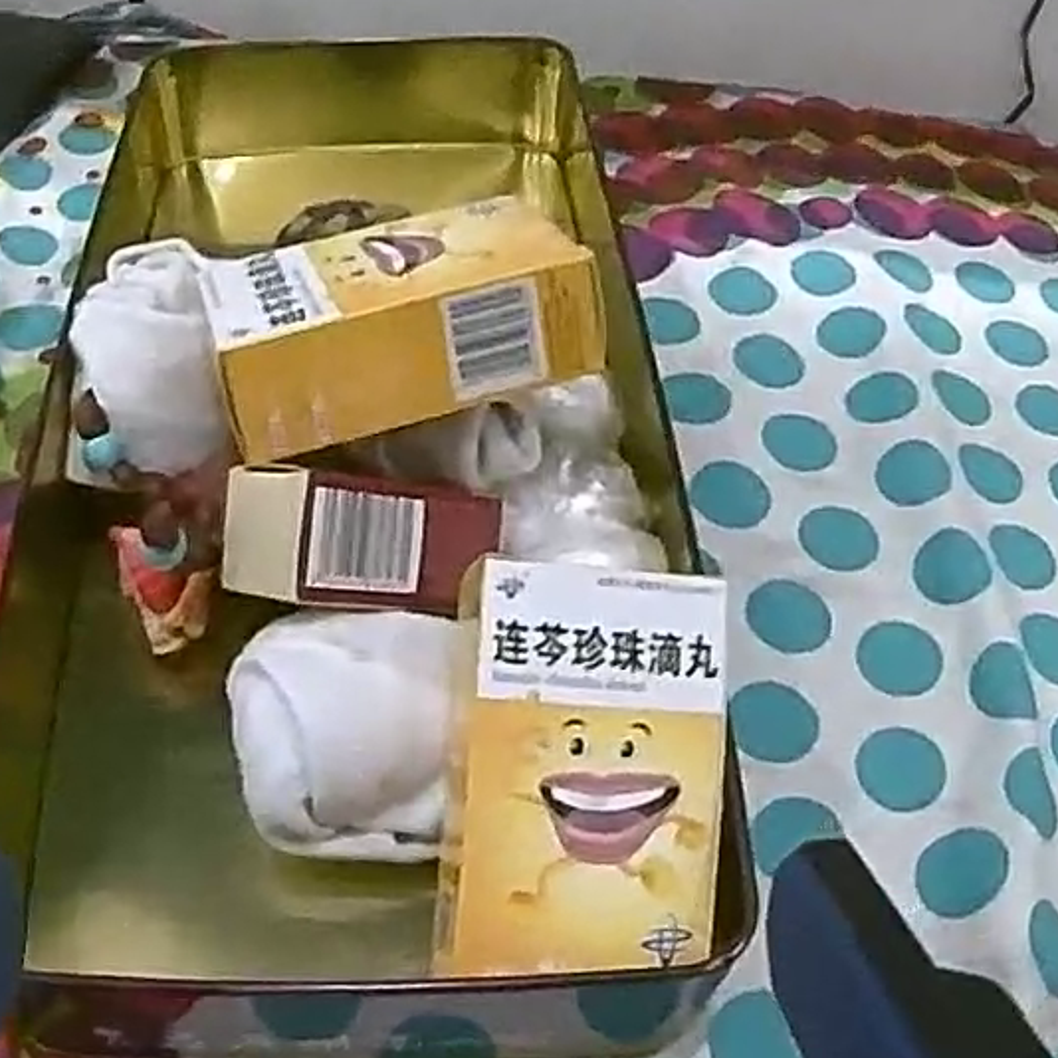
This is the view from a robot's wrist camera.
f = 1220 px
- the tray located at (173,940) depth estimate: 10.2 in.
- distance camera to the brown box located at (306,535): 10.1 in.
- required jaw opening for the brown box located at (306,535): 1.2 in.
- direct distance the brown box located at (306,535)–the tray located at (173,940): 3.8 in.
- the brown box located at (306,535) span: 2.4 in.
